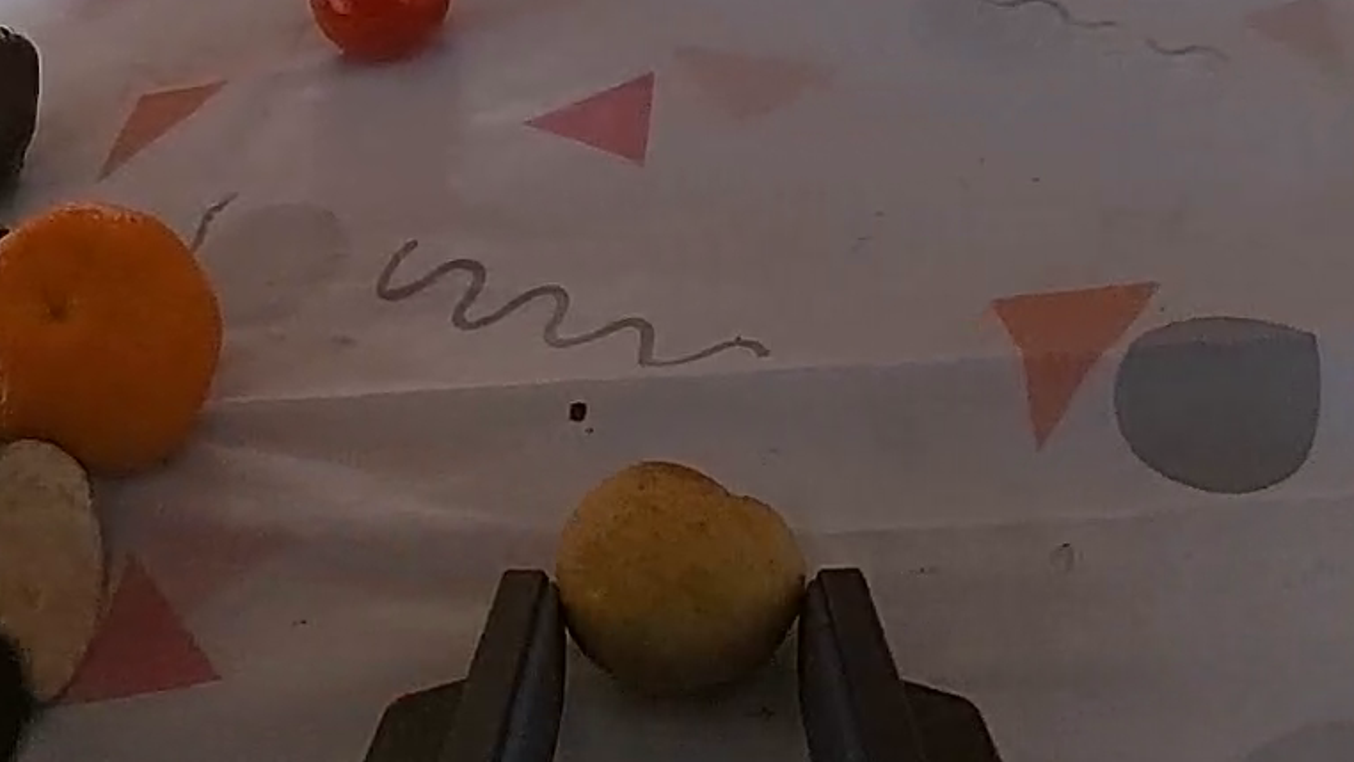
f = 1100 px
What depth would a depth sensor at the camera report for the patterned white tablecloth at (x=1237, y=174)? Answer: 16.6 centimetres
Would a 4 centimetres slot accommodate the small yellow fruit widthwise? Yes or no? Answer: yes
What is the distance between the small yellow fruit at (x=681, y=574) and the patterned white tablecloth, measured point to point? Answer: 12.0 centimetres
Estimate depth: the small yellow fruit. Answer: 11.1 centimetres
